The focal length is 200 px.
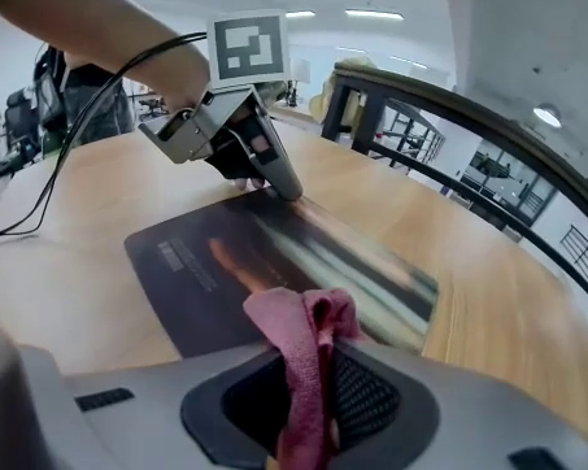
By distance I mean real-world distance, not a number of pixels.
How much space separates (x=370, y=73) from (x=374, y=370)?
74.1 centimetres

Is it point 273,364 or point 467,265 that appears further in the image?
point 467,265

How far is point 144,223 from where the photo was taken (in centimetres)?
17.5

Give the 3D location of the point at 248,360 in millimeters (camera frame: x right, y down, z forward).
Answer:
(-19, 51, 71)

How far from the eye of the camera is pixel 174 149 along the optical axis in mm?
174

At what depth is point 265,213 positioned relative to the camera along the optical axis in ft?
0.701

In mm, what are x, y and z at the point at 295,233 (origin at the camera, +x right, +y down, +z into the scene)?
(1, -2, 195)

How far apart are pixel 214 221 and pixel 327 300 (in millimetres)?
143

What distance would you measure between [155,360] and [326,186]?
0.286 metres

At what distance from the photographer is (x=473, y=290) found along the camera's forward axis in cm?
16.8

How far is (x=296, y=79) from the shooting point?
125.0cm

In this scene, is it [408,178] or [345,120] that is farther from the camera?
[345,120]

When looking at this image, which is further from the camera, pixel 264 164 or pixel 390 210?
pixel 390 210

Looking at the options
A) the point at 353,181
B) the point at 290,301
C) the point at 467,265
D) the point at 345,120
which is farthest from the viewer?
the point at 345,120

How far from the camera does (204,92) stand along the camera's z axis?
0.134m

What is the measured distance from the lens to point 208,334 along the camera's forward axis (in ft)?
0.355

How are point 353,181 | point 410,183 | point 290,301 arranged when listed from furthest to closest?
point 410,183 > point 353,181 > point 290,301

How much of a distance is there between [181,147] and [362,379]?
22.8 cm

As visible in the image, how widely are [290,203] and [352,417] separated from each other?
21.4 cm

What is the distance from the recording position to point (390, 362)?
0.062 metres

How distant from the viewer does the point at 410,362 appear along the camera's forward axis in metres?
0.060

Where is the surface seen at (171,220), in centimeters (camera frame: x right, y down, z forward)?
(-12.4, -1.6, 18.4)

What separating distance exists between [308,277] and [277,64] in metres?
0.175
